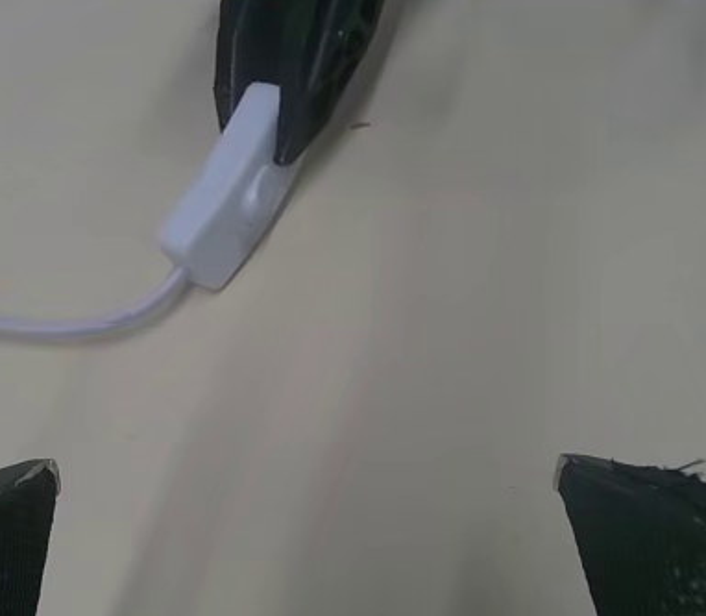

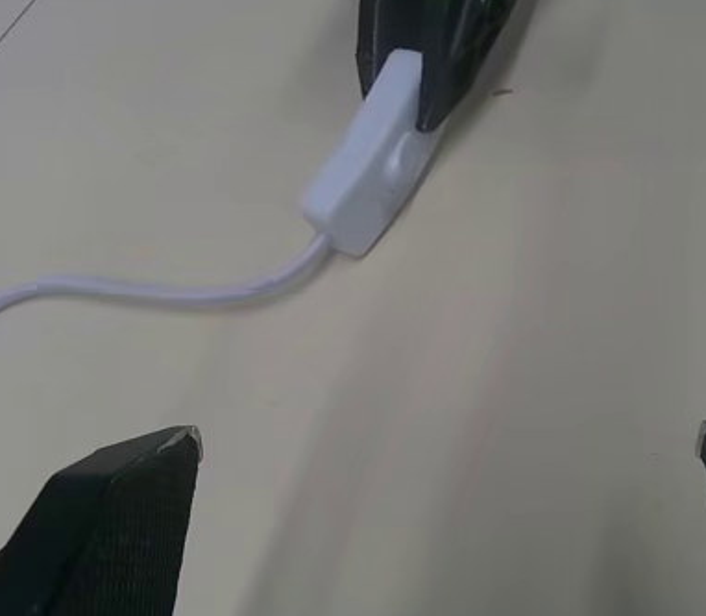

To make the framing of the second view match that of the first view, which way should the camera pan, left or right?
right
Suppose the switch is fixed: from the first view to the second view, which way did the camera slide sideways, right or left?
left
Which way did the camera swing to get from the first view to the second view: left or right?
left
